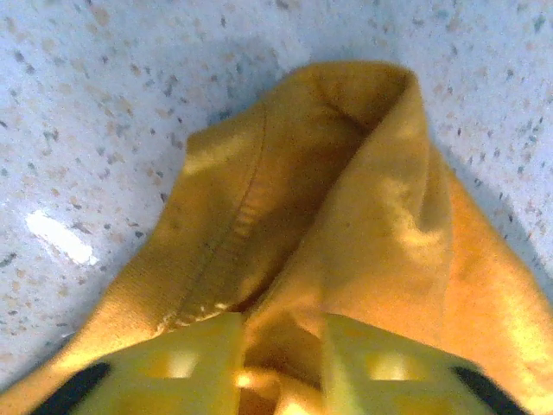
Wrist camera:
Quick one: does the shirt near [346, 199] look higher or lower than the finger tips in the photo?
Higher.
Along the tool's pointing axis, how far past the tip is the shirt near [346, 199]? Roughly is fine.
2 centimeters.
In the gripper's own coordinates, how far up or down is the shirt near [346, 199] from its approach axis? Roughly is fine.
3 centimeters up.
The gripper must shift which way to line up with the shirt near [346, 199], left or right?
Right.
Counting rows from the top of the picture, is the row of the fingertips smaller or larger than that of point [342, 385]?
Smaller.
